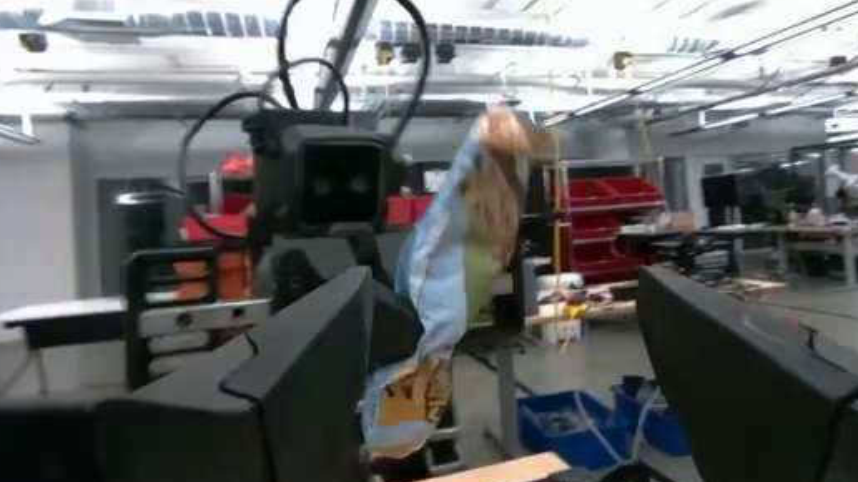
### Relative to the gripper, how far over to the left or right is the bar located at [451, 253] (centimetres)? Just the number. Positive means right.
-1

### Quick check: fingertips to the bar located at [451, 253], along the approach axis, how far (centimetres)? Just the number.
7

